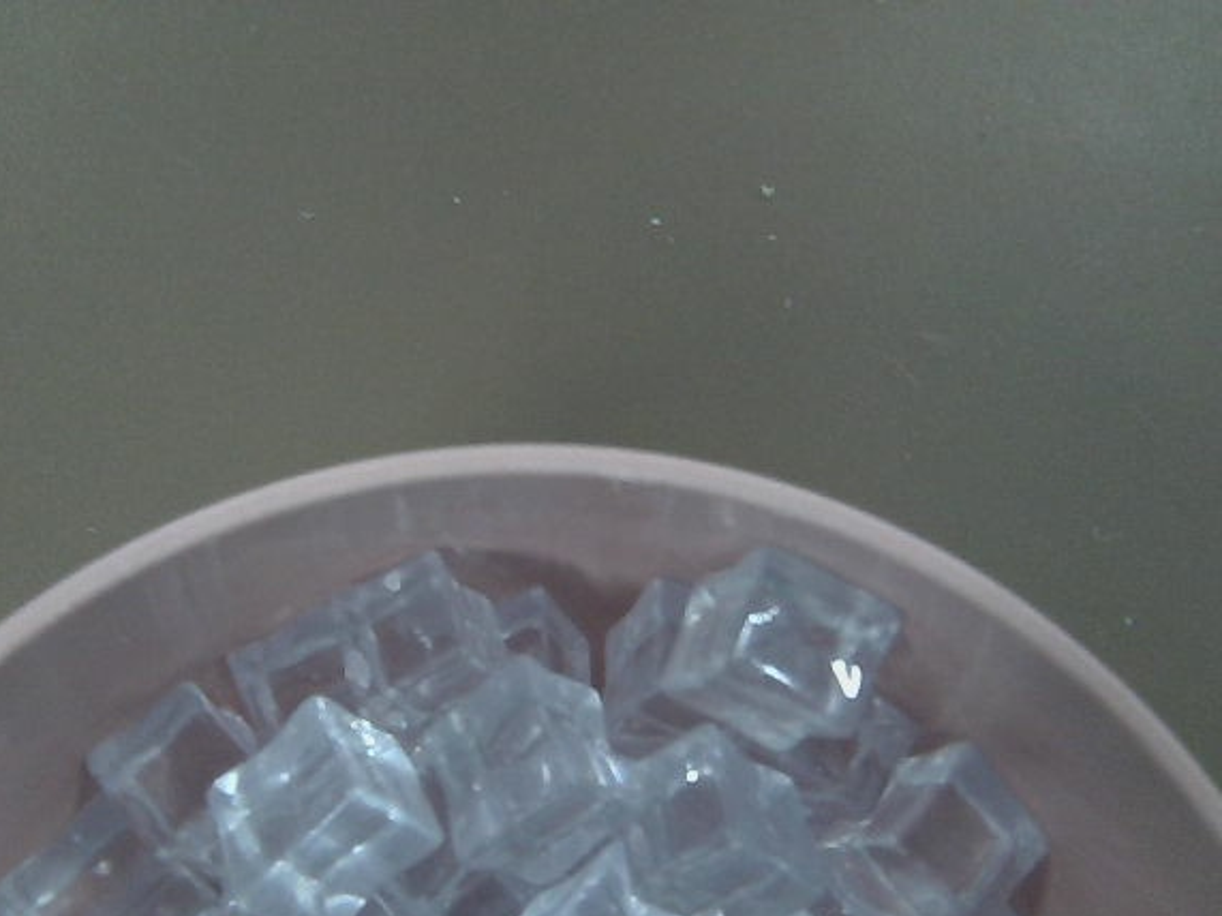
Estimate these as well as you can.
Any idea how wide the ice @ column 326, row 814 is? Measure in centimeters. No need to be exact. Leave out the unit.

3

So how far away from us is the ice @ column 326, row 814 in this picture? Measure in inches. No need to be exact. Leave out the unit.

6

